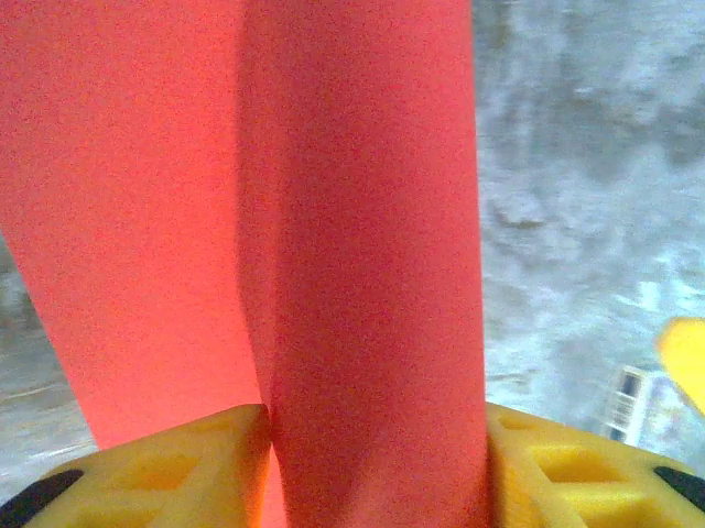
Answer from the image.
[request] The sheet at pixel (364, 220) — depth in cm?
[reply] 5.9 cm.
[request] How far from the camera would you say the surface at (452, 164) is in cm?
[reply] 6.0 cm.
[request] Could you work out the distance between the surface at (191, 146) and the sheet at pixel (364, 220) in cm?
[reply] 5.4 cm.
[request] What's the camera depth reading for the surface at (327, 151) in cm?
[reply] 6.2 cm.
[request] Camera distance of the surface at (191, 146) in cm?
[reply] 9.3 cm.
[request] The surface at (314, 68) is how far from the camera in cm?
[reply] 6.3 cm.
